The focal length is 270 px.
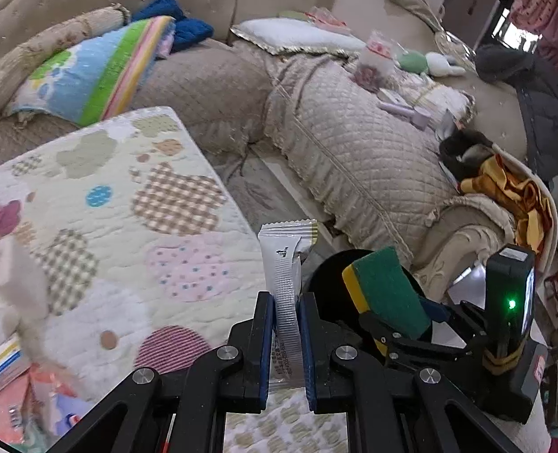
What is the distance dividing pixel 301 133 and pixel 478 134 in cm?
65.3

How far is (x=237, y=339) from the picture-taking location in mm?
88

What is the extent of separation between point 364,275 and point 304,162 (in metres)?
0.878

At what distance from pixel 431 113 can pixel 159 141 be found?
0.982 m

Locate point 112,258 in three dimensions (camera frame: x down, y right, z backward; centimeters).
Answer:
(3.6, -19.7, -28.0)

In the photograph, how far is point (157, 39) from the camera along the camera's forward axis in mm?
779

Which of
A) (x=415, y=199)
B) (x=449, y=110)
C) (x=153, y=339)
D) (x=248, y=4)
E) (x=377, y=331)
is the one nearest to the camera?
(x=377, y=331)

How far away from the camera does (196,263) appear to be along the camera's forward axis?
0.303 meters

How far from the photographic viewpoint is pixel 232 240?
33.4 cm

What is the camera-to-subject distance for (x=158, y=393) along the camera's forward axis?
6.1cm

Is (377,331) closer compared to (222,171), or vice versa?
(377,331)

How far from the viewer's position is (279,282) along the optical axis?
4.65 inches

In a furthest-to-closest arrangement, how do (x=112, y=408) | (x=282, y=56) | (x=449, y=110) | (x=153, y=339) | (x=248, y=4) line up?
(x=248, y=4), (x=282, y=56), (x=449, y=110), (x=153, y=339), (x=112, y=408)

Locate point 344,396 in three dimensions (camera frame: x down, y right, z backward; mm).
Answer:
(47, 18, -64)

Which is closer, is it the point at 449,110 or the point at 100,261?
the point at 100,261

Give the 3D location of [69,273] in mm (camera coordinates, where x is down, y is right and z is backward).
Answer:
(53, -250, -252)

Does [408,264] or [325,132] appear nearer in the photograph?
[408,264]

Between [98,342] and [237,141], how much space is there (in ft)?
3.474

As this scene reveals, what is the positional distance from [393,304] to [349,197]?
68.9cm

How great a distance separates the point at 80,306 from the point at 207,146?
0.983m

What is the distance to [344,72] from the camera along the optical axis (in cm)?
109.6

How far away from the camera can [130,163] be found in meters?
0.375

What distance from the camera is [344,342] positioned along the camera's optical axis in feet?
0.276
